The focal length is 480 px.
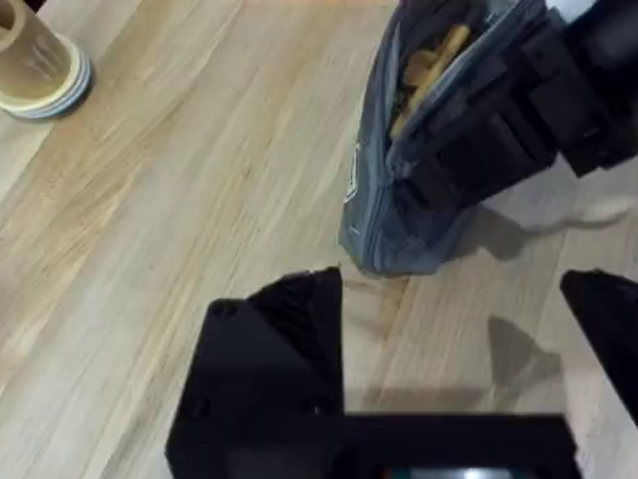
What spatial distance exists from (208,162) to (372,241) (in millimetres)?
162

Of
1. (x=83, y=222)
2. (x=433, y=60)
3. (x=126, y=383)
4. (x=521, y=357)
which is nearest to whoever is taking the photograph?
(x=521, y=357)

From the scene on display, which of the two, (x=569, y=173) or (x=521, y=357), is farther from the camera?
(x=569, y=173)

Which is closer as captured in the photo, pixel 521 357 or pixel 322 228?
pixel 521 357

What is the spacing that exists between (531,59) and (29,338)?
14.23 inches

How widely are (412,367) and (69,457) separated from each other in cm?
23.1

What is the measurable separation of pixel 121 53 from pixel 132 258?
193 millimetres

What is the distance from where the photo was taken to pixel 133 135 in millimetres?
405

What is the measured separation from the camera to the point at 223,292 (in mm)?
350

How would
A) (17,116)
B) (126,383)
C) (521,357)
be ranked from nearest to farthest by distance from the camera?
(521,357)
(126,383)
(17,116)

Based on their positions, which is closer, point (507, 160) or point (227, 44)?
point (507, 160)

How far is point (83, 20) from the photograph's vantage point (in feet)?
1.489

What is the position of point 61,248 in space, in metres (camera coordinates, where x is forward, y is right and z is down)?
(0.375, -0.193, 0.007)

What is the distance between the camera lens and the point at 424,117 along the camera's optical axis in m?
0.268

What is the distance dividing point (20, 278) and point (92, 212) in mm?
69

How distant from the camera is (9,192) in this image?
1.302 ft

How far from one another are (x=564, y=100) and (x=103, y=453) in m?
0.335

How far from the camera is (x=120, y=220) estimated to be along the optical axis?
1.241ft

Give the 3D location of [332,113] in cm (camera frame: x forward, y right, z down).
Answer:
(39.3, 1.2, -10.2)

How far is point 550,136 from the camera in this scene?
205 millimetres

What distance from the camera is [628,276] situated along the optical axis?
12.73 inches

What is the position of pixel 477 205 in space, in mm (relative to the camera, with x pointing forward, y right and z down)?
(353, 118, -25)

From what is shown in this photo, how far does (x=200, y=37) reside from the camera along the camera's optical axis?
43.3 cm
